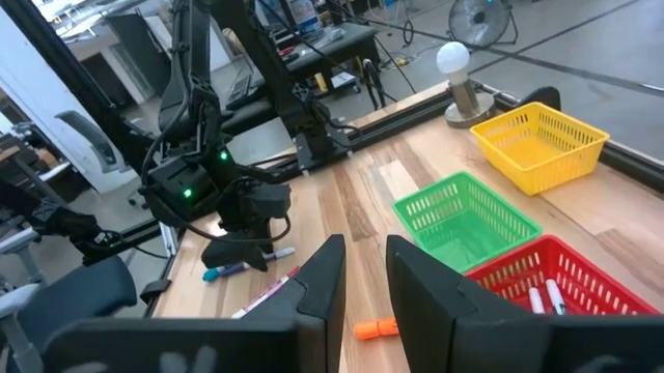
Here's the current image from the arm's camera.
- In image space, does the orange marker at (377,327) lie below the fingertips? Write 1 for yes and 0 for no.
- 1.
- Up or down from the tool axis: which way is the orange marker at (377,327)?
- Down.
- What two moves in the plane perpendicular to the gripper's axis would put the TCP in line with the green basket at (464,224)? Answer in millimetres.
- 166 mm to the right; 150 mm down.
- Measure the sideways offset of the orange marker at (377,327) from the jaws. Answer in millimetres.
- 37 mm to the right.
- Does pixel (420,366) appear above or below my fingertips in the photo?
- Below.
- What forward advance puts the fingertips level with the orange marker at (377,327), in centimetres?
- 19.5 cm.
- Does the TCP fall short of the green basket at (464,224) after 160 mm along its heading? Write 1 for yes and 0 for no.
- 1
